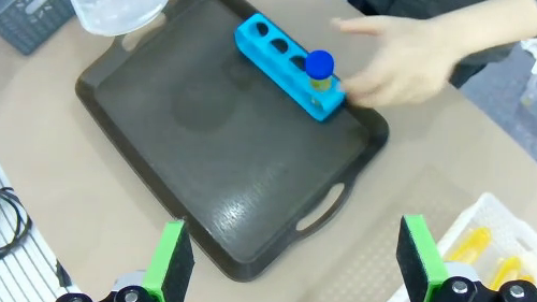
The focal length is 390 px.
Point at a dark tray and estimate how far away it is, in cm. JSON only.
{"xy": [235, 158], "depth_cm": 51.5}
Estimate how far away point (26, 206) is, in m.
0.487
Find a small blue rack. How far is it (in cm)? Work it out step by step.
Pixel: (263, 42)
Endpoints: (243, 23), (336, 107)
Span in the image = sqrt((336 - 243)^2 + (107 - 23)^2) = 125 px
Actual span ≈ 17.3 cm
Distance = focal length * actual span / span in the image = 390 * 17.3 / 125 = 54.0 cm
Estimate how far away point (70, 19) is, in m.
0.605
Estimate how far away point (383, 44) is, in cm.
40.5
